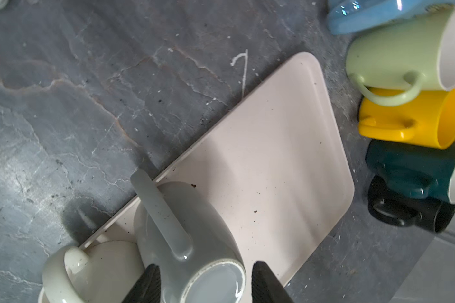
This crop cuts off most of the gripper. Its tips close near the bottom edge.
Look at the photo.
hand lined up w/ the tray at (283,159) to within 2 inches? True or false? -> false
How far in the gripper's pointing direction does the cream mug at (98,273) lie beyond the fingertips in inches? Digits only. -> 2.2
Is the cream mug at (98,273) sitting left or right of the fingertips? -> left
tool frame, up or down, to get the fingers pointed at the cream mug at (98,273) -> down
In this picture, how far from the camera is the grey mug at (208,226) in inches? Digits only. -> 6.5
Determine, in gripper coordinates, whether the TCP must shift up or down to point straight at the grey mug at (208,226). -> down
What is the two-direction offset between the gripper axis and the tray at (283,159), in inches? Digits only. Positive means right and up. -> (4.2, -1.9)
